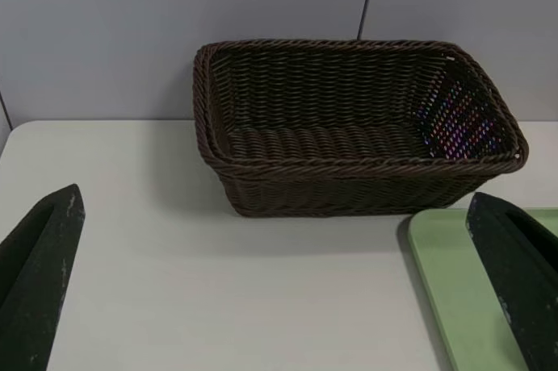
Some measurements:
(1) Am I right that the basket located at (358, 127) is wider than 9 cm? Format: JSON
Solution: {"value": true}
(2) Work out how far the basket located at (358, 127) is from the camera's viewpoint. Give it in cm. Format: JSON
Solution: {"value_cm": 61.2}
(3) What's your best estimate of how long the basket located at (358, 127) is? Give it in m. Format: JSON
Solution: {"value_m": 0.294}
